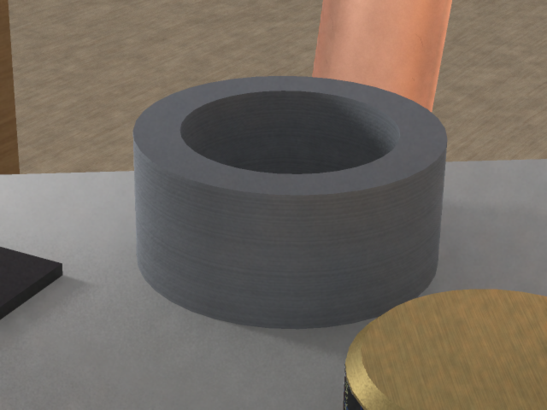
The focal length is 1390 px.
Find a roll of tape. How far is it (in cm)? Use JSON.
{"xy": [288, 222], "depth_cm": 43.4}
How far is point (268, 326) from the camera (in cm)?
45.1
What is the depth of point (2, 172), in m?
1.81
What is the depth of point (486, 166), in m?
0.57
